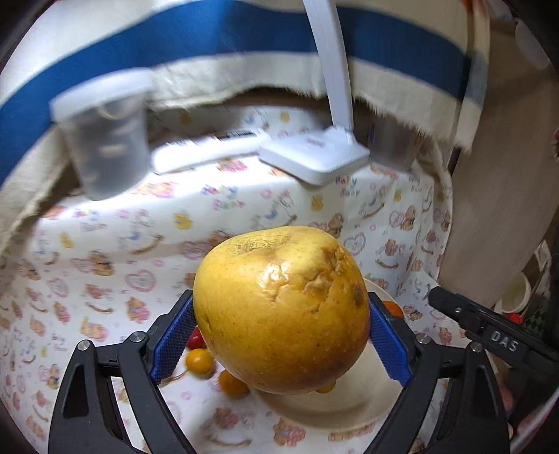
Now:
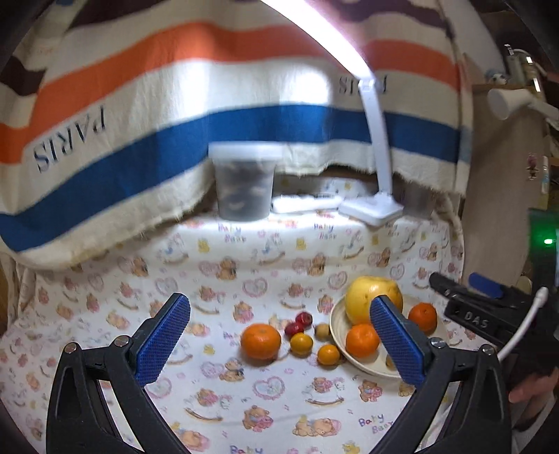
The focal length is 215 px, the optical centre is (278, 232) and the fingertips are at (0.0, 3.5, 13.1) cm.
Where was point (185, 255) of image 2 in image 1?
[56, 254]
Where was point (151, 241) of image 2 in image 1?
[25, 242]
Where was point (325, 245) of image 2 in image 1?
[225, 218]
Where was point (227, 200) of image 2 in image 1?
[83, 172]
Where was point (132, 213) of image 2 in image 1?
out of view
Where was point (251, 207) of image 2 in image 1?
[110, 174]
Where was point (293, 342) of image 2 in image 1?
[188, 362]
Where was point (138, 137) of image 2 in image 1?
out of view
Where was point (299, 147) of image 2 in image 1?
[181, 67]
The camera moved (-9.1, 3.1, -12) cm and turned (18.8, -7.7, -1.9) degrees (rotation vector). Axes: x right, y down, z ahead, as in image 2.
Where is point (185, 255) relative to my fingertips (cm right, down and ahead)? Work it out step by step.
Match in image 1: (56, 254)
Lens distortion: too large to triangulate
Depth by eye ≈ 26.7 cm
Right of the camera ≈ -12.4 cm
Down from the camera ≈ 3.0 cm
Offset = (right, down, depth) − fingertips = (-12.4, 3.0, 26.7) − (0.0, 3.5, 13.1) = (-12.4, -0.5, 13.6) cm
Between the fingers? no
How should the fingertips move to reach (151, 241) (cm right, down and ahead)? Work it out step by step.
Match in image 1: (25, 242)
Lens distortion: too large to triangulate
Depth by eye ≈ 25.3 cm
Right of the camera ≈ -17.0 cm
Down from the camera ≈ 1.1 cm
Offset = (right, down, depth) − fingertips = (-17.0, 1.1, 25.3) − (0.0, 3.5, 13.1) = (-17.0, -2.4, 12.2) cm
Between the fingers? no
